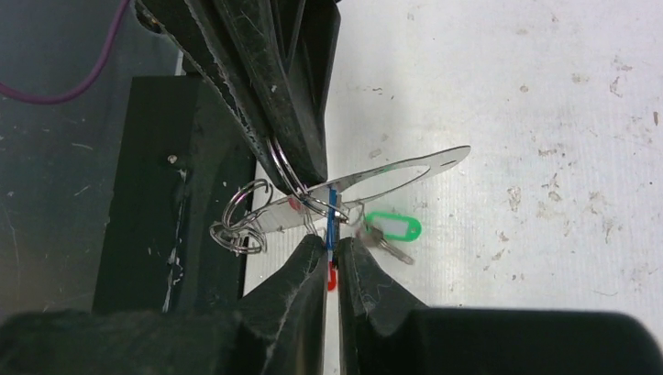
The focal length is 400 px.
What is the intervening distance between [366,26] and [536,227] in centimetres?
24.2

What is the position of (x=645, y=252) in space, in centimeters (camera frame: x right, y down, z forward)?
(24.8, 5.1, 30.5)

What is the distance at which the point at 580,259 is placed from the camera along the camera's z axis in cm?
31.0

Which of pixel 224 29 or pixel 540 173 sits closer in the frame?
pixel 224 29

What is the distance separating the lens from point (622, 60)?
1.137ft

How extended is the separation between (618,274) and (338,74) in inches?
11.43

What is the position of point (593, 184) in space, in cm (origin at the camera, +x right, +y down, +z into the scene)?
(21.8, -0.2, 32.3)

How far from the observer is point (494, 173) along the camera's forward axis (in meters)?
0.337

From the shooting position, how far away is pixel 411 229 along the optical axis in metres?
0.334

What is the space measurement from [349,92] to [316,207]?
0.841 ft

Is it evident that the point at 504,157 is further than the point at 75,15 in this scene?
No

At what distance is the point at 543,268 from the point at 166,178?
1.107 ft

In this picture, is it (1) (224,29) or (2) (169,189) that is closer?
(1) (224,29)

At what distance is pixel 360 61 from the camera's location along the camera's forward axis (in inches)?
14.97

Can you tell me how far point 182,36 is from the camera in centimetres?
11.7

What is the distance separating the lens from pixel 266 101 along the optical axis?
0.390 feet

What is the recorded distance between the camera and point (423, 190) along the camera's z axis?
341 millimetres

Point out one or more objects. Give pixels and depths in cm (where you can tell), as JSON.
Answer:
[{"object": "red tag", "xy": [332, 279]}, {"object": "keyring", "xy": [395, 172]}, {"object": "green-tagged key", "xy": [393, 226], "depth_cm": 33.7}]
